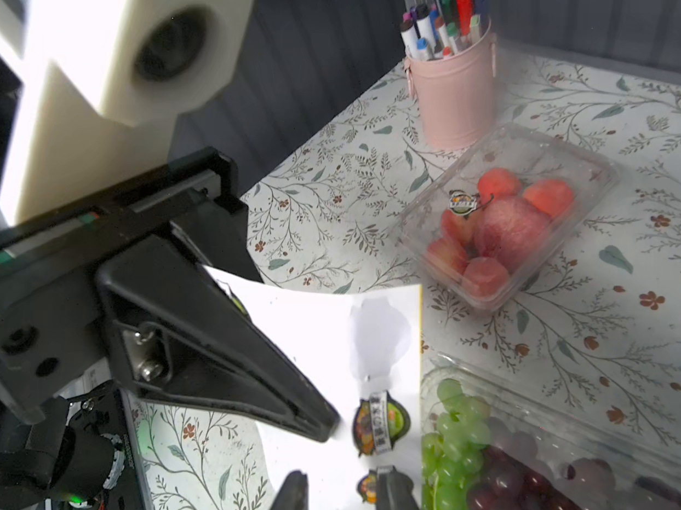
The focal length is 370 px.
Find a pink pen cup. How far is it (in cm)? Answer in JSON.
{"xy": [452, 84], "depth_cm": 42.0}
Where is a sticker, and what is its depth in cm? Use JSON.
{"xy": [383, 421], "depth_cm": 10.3}
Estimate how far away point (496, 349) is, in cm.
33.5
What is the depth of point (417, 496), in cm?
8.2
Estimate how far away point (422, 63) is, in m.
0.416
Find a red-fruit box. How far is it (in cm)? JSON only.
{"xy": [485, 225], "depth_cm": 32.3}
